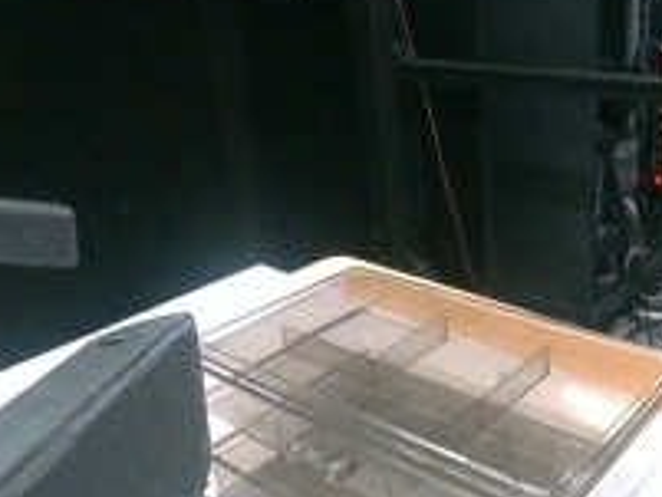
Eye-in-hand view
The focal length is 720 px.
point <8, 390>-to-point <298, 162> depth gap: 0.88m
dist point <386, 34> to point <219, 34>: 0.32m
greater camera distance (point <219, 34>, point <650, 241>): point <650, 241>
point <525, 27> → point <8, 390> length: 1.33m
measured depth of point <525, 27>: 1.56m
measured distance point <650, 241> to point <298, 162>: 1.20m
